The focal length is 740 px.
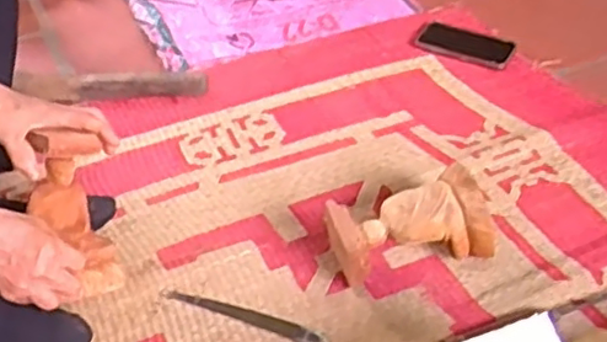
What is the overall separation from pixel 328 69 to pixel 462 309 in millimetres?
495

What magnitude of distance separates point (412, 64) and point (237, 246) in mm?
448

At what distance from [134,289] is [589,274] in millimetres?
509

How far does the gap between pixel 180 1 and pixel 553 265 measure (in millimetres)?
833

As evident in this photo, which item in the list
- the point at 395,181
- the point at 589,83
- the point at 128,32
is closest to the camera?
the point at 395,181

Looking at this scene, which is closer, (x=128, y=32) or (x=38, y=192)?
(x=38, y=192)

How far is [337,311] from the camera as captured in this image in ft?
2.66

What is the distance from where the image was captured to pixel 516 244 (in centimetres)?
86.7

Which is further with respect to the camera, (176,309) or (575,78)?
(575,78)

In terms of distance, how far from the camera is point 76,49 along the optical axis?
1.27 metres

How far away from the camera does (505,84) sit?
1108 mm

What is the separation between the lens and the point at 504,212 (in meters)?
0.92

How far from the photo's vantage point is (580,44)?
1.18 m

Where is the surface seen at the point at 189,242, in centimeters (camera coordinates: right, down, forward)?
(-13.8, 8.7, 90.1)

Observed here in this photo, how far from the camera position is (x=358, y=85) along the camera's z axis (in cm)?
111.8

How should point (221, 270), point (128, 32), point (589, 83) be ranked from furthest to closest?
point (128, 32) > point (589, 83) > point (221, 270)

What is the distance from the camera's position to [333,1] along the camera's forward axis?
1.32m

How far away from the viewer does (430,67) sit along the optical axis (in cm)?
115.3

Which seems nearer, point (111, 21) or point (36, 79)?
point (36, 79)

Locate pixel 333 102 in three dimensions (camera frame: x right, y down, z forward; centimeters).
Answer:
(4.4, -10.0, 109.0)

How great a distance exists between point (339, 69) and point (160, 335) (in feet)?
1.76

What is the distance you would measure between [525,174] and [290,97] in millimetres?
356

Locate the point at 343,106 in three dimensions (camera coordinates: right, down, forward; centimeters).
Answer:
(5.8, -9.4, 108.4)
